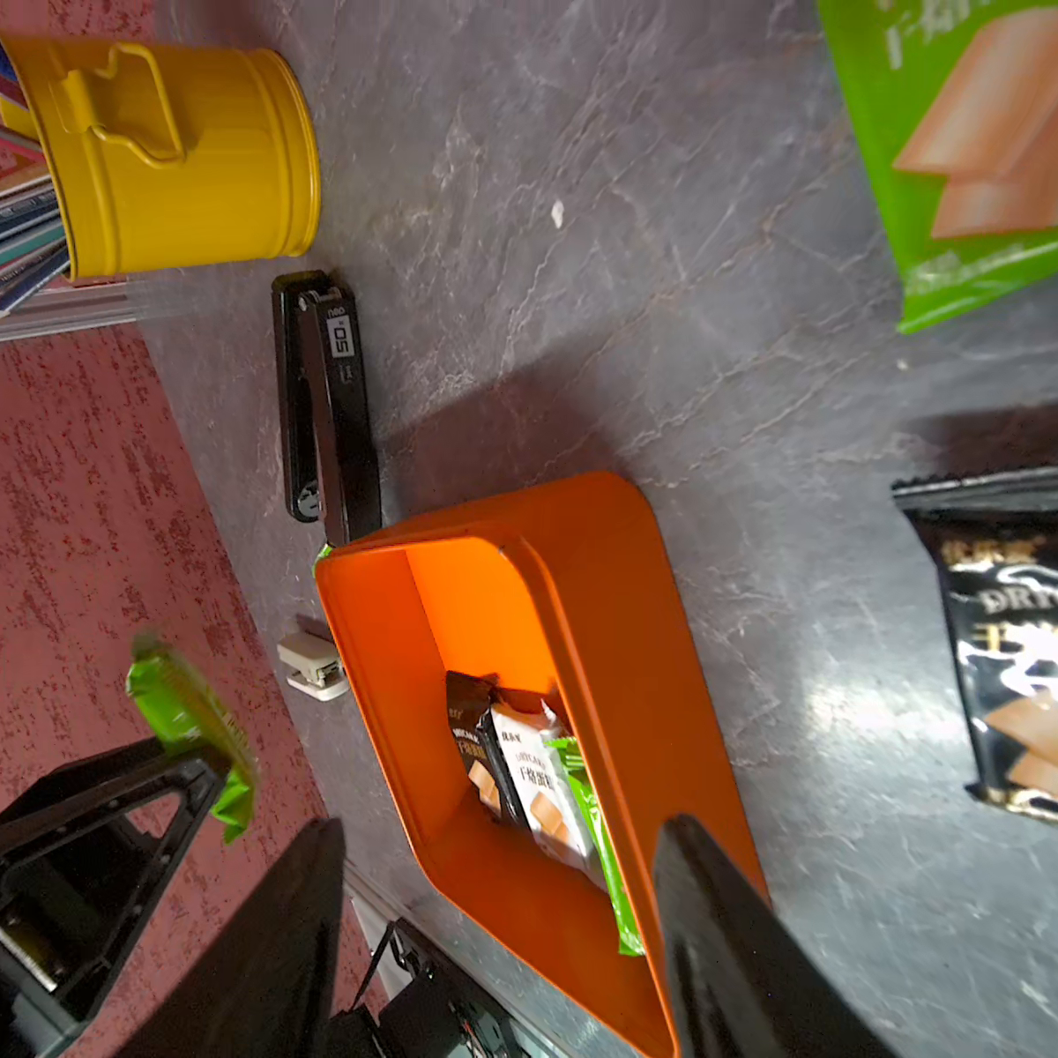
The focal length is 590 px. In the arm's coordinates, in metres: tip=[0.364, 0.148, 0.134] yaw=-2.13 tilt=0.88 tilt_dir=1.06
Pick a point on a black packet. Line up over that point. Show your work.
Black packet: at (470, 692)
Spot straight below the gripper: (840, 572)
Gap right in the picture ≈ -0.154 m
Gap up in the picture ≈ -0.148 m
Picture right, in the arm's axes = (cos(yaw), sin(yaw)) = (cos(-2.13), sin(-2.13)) = (-0.531, -0.848)
Picture up, in the arm's axes = (-sin(yaw), cos(yaw)) = (0.848, -0.531)
Move = gap right * picture right + gap up * picture up = -0.154 * (-0.531, -0.848) + (-0.148) * (0.848, -0.531) = (-0.044, 0.209) m
New position = tip + move = (0.364, 0.148) + (-0.044, 0.209) = (0.320, 0.357) m
Length of the move = sqrt((-0.044)^2 + 0.209^2) = 0.214 m
Lined up to begin with (within 0.02 m)? 0.214 >= 0.02, so no
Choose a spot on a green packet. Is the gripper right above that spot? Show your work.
Green packet: at (176, 699)
Spot straight below the gripper: (840, 572)
Gap right in the picture ≈ -0.154 m
Gap up in the picture ≈ -0.070 m
Picture right, in the arm's axes = (cos(yaw), sin(yaw)) = (cos(-2.13), sin(-2.13)) = (-0.531, -0.848)
Picture up, in the arm's axes = (-sin(yaw), cos(yaw)) = (0.848, -0.531)
Move = gap right * picture right + gap up * picture up = -0.154 * (-0.531, -0.848) + (-0.070) * (0.848, -0.531) = (0.022, 0.168) m
New position = tip + move = (0.364, 0.148) + (0.022, 0.168) = (0.386, 0.316) m
Length of the move = sqrt(0.022^2 + 0.168^2) = 0.169 m
Lined up (within 0.02 m)? 0.169 >= 0.02, so no
